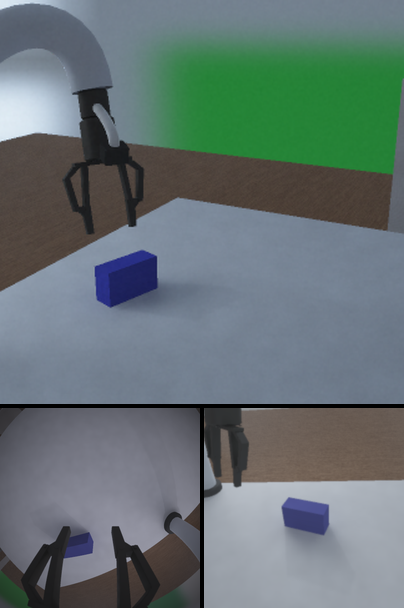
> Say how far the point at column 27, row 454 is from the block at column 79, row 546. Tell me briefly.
Looks like 36.4cm.
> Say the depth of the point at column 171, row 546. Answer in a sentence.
It's 144.7cm away.
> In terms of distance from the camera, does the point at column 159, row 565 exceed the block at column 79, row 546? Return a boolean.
True
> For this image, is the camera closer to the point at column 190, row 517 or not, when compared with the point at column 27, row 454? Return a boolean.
False
